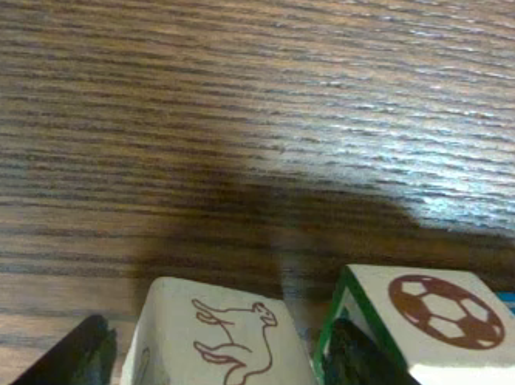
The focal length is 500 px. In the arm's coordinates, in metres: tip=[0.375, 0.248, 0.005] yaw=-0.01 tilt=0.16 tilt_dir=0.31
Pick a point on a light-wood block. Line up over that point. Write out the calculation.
Light-wood block: at (225, 342)
Spot straight below the gripper: (215, 343)
Error right in the picture ≈ 0.001 m
Error up in the picture ≈ 0.005 m
Picture right, in the arm's axes = (cos(yaw), sin(yaw)) = (cos(-0.01), sin(-0.01)) = (1.000, -0.010)
Picture up, in the arm's axes = (-sin(yaw), cos(yaw)) = (0.010, 1.000)
Move = error right · picture right + error up · picture up = 0.001 · (1.000, -0.010) + 0.005 · (0.010, 1.000) = (0.001, 0.005) m
Goal = tip + move = (0.375, 0.248) + (0.001, 0.005) = (0.376, 0.253) m
Length of the move = √(0.001² + 0.005²) = 0.005 m
Lined up before moving (within 0.02 m)? 0.005 < 0.02, so yes
